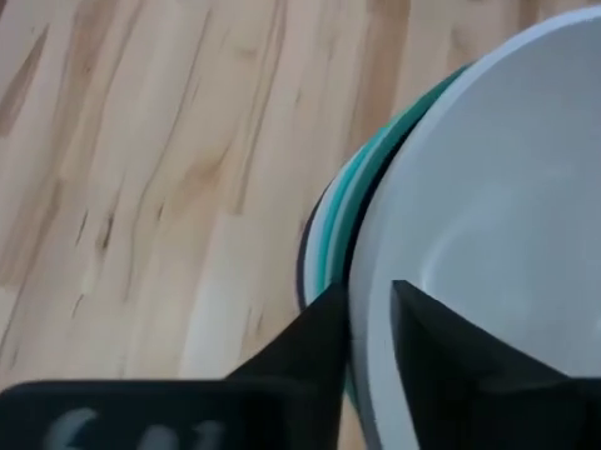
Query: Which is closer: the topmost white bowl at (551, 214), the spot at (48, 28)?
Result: The topmost white bowl at (551, 214)
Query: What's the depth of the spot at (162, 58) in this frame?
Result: Approx. 36.8 cm
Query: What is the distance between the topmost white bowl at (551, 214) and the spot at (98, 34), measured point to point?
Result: Approx. 38.9 cm
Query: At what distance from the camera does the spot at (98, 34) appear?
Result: Approx. 36.9 cm
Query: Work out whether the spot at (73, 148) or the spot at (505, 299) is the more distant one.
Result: The spot at (73, 148)
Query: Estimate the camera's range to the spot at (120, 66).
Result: Approx. 36.4 cm
